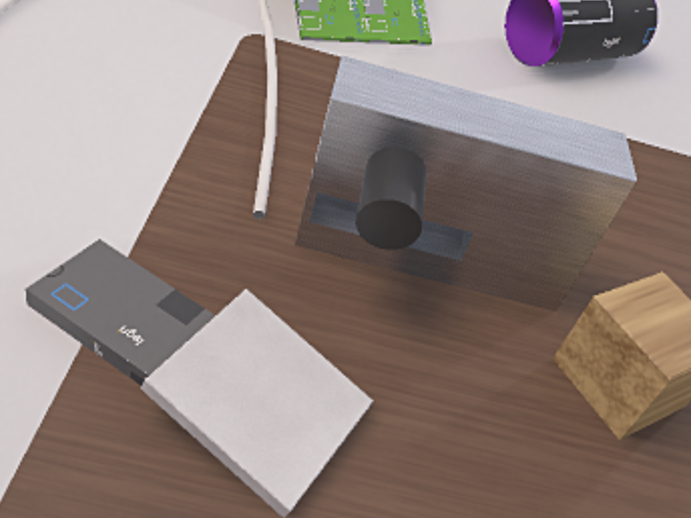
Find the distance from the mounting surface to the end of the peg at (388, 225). 4.0 centimeters
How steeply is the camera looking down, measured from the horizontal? 44 degrees
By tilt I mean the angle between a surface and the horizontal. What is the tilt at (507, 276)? 90 degrees
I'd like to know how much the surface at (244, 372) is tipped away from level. 14 degrees
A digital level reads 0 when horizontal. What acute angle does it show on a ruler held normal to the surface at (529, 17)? 0 degrees
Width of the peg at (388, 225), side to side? 3.0 centimeters
